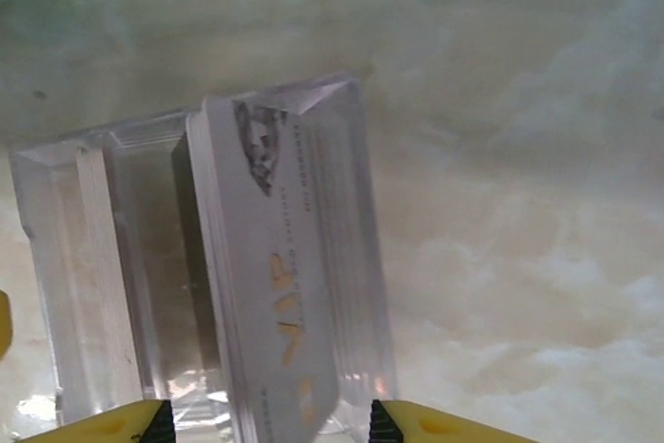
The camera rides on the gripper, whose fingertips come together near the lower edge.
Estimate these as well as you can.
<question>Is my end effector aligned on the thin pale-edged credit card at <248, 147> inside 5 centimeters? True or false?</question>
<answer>True.</answer>
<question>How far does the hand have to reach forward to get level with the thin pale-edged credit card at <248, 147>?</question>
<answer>In the pointing direction, the distance still to close between the jaws and the thin pale-edged credit card at <248, 147> is 0.050 meters.</answer>
